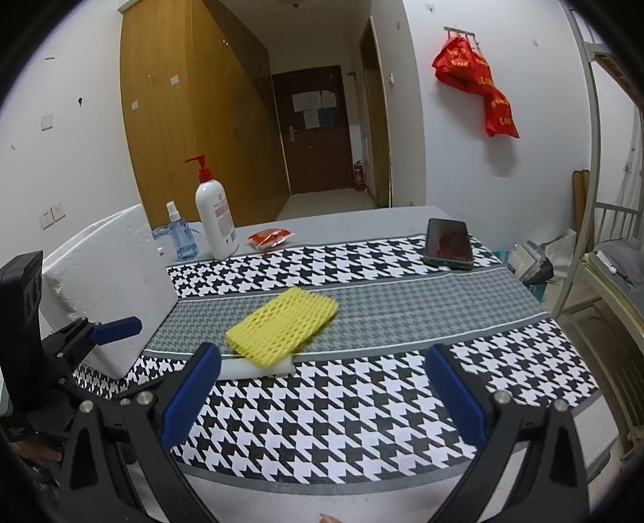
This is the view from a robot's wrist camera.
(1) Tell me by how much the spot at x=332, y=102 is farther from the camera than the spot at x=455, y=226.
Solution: roughly 2651 mm
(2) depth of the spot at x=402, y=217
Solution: roughly 493 mm
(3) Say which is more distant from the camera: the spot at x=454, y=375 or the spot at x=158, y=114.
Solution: the spot at x=158, y=114
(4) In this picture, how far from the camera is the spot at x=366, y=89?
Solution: roughly 2124 mm
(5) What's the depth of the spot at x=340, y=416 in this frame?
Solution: roughly 170 mm
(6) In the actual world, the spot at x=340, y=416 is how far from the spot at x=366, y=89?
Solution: roughly 2940 mm
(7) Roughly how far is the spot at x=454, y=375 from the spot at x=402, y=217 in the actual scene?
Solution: roughly 457 mm
